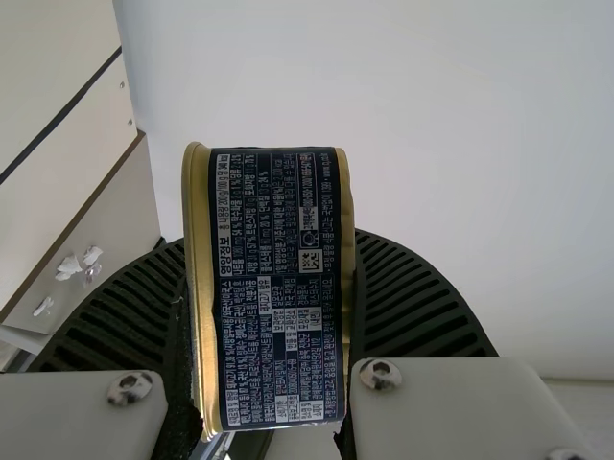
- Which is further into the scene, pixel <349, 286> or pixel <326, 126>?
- Pixel <326, 126>.
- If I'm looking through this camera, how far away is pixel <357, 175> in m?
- ~0.840 m.
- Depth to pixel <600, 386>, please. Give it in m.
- ~1.113 m.
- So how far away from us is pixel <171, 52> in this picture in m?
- ~0.705 m.
